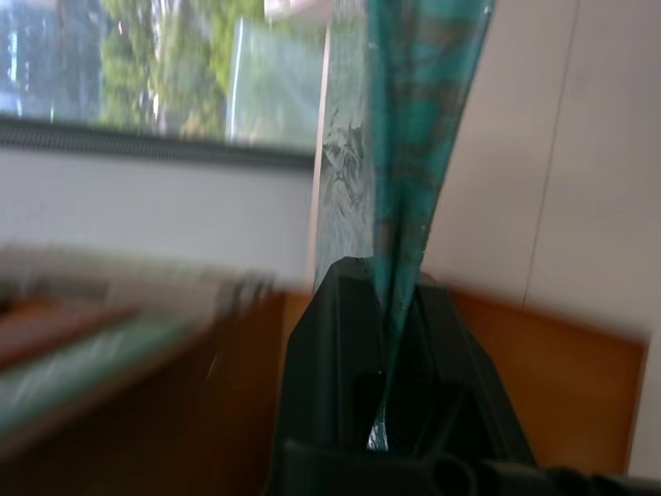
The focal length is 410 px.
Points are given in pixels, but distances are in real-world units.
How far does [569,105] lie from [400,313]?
0.296 m

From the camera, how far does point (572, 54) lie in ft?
0.929

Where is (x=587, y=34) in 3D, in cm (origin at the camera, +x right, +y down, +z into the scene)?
(17.4, -14.6, 27.3)

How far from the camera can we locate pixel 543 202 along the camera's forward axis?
319mm

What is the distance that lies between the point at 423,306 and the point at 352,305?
0.012 m

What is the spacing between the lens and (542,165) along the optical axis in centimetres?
31.6

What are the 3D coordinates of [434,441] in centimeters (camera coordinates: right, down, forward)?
(1.7, 3.1, 6.5)

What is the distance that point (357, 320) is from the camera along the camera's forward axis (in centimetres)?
6.7

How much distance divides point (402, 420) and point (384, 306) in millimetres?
20

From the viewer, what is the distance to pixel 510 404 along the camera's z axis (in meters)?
0.064

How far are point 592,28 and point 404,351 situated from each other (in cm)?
30.7

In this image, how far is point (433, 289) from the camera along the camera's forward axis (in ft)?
0.240

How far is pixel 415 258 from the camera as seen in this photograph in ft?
0.231

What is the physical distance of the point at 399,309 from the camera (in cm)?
7.0

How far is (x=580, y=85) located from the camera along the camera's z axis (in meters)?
0.283

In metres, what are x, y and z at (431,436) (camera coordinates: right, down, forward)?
(0.016, 0.030, 0.065)
